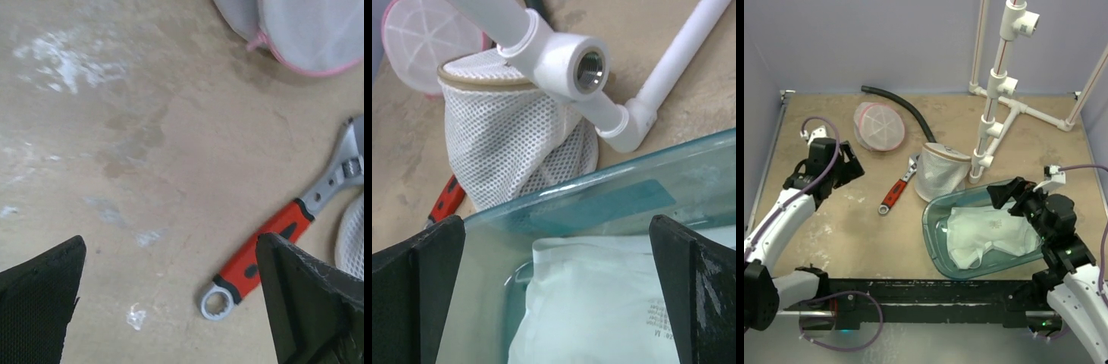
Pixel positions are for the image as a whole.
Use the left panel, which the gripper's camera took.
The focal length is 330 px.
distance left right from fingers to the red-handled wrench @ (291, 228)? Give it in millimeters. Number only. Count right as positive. 97
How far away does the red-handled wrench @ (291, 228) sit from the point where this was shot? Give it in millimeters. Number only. 296
